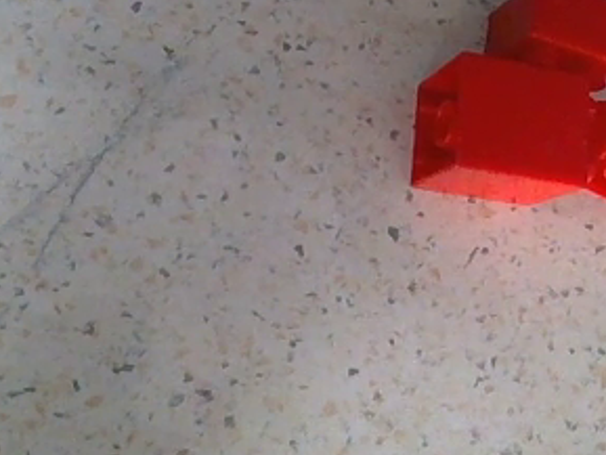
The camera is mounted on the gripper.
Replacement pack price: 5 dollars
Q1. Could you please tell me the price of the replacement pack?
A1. The replacement pack costs 5 dollars.

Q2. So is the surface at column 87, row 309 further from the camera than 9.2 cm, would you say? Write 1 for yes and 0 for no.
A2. 1

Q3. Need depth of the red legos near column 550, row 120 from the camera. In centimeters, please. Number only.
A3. 21.3

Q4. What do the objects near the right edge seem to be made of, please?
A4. Shiny, hard plastic

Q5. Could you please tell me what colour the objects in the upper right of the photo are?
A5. They are bright red.

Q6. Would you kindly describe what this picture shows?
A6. The picture shows some red toy building bricks at the upper right of a pale, speckled surface with dark scuff marks on the left.

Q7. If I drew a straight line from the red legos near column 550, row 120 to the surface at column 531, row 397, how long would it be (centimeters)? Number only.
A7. 8.0

